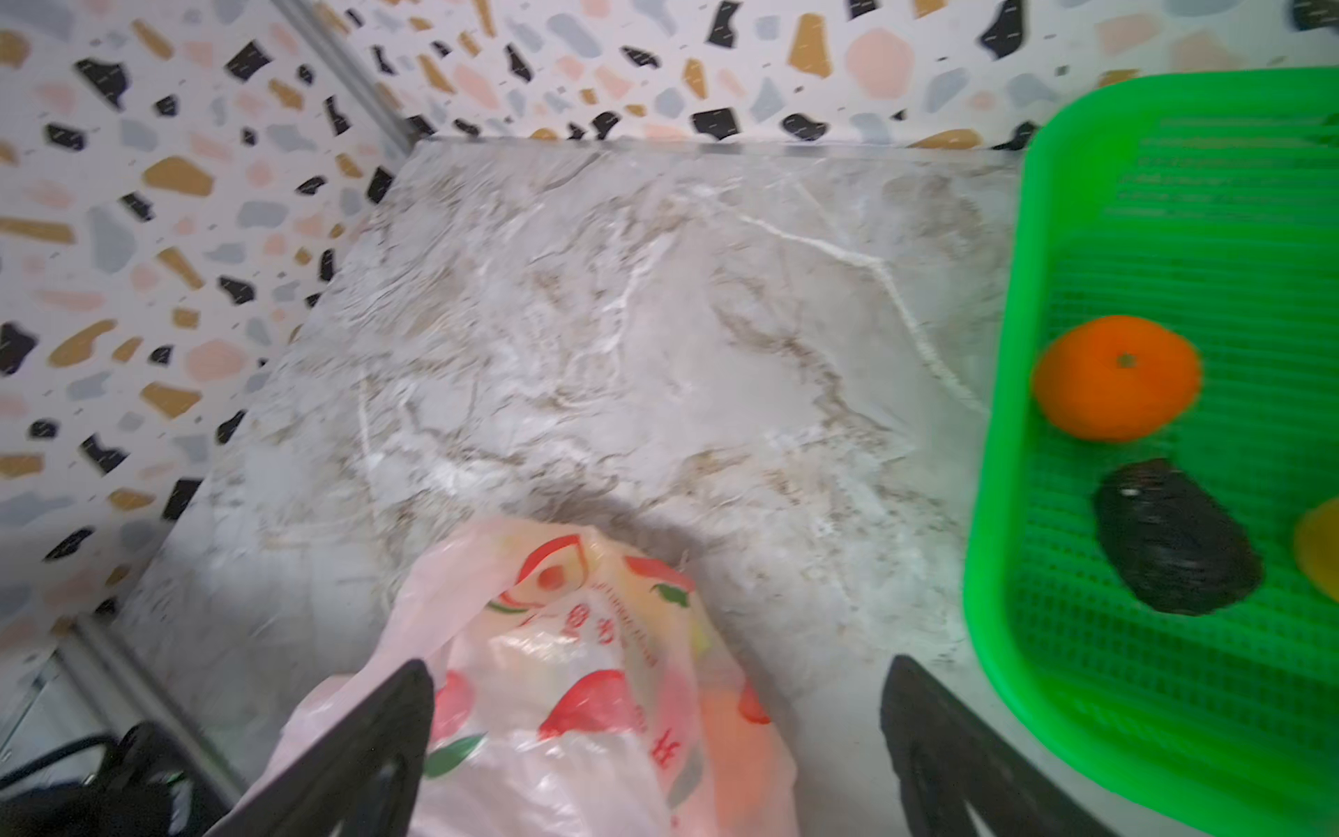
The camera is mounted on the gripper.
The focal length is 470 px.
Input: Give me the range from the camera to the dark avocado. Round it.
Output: Around 23cm.
